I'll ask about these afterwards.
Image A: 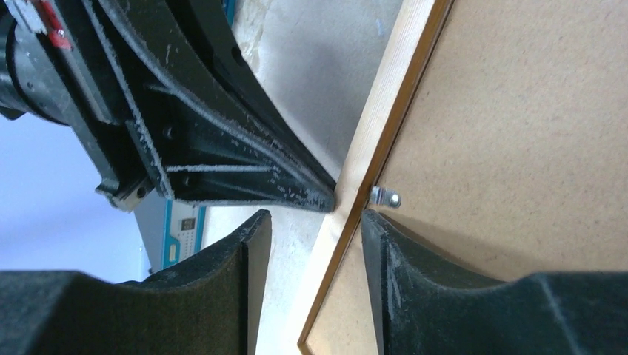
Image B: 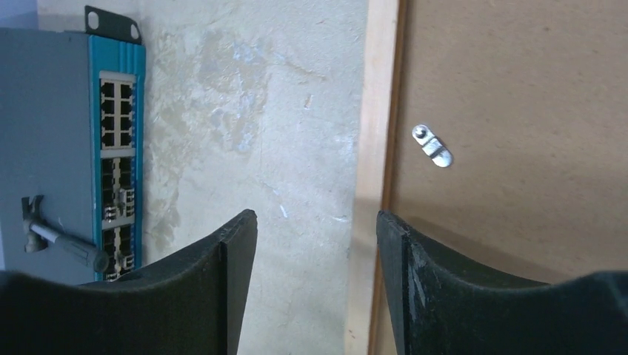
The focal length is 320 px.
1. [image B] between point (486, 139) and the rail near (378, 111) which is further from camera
I'd go with the rail near (378, 111).
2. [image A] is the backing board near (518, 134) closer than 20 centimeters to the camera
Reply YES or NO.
YES
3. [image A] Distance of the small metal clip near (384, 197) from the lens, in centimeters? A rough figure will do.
Roughly 15 centimeters from the viewpoint.
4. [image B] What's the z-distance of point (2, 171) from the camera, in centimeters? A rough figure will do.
The depth is 41 centimeters.
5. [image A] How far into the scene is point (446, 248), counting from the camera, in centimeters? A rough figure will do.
It's roughly 13 centimeters from the lens.
